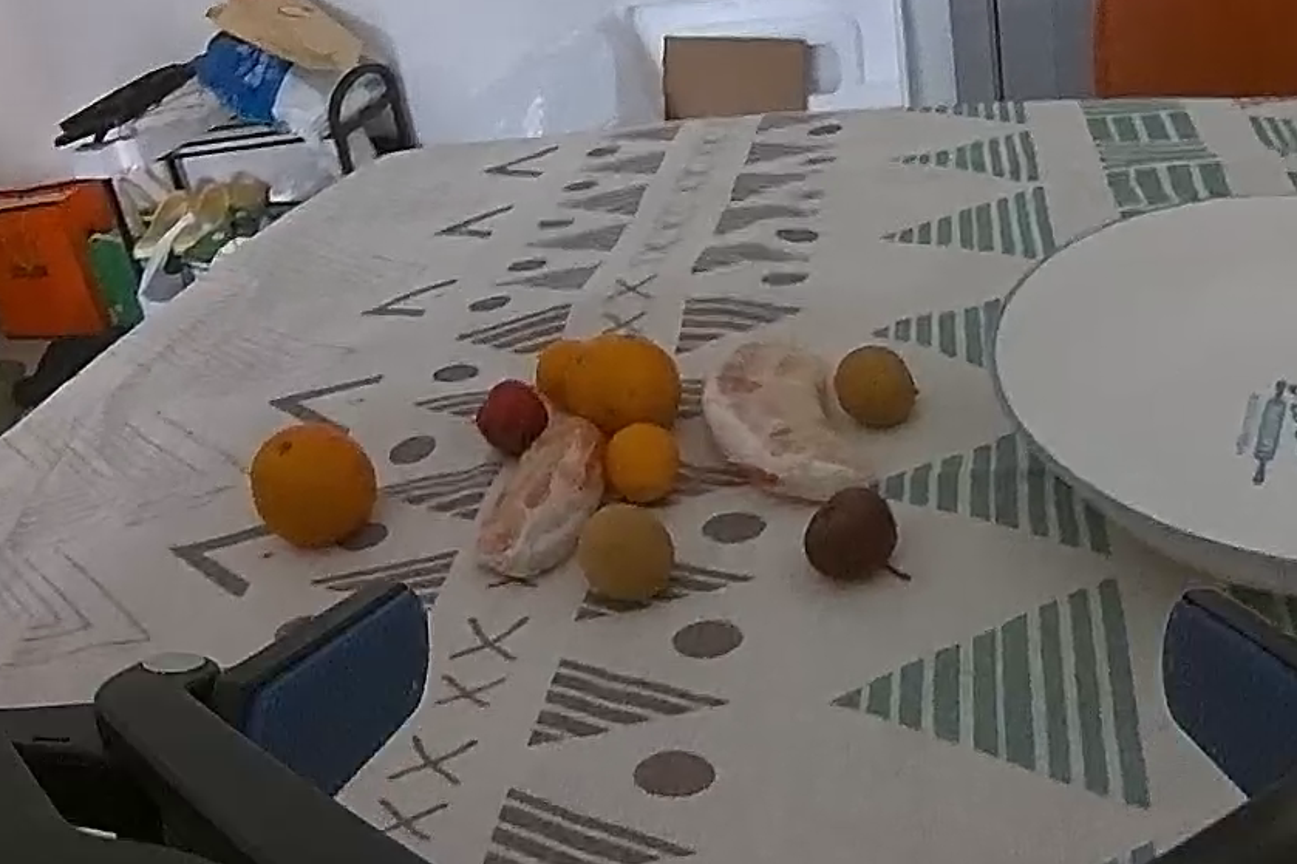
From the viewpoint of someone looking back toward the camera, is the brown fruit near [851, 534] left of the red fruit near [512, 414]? Yes
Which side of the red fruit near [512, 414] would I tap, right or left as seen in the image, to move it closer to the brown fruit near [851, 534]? Left
